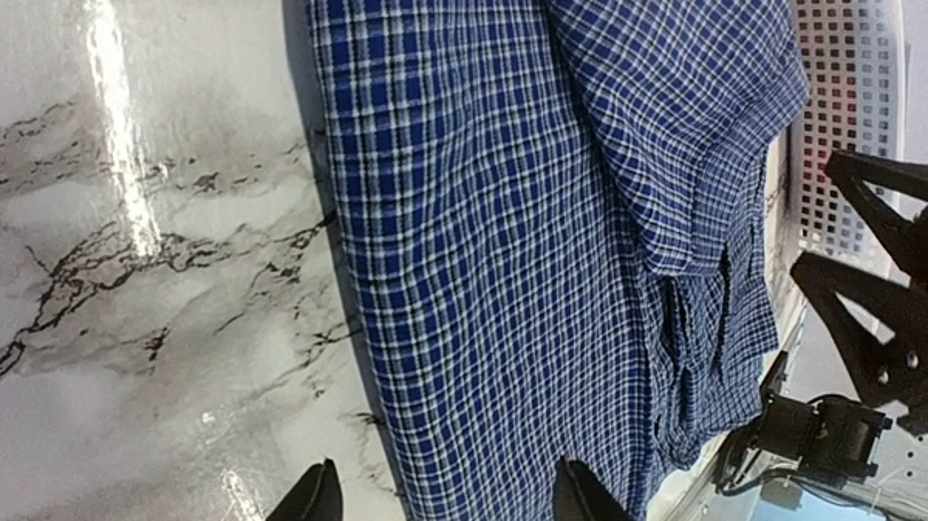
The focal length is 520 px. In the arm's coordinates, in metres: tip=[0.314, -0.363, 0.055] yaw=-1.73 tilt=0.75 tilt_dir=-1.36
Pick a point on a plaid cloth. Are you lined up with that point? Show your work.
Plaid cloth: pixel (562, 79)
Where the gripper would land if it went straight down: (331, 400)
Error right in the picture ≈ 0.084 m
Error up in the picture ≈ 0.083 m
Picture right, in the arm's axes = (cos(yaw), sin(yaw)) = (cos(-1.73), sin(-1.73)) = (-0.159, -0.987)
Picture up, in the arm's axes = (-sin(yaw), cos(yaw)) = (0.987, -0.159)
Move = error right * picture right + error up * picture up = 0.084 * (-0.159, -0.987) + 0.083 * (0.987, -0.159) = (0.069, -0.096) m
Target = tip + move = (0.314, -0.363) + (0.069, -0.096) = (0.383, -0.459) m
Length of the move = sqrt(0.069^2 + (-0.096)^2) = 0.118 m
Lined up (within 0.02 m)? 0.118 >= 0.02, so no
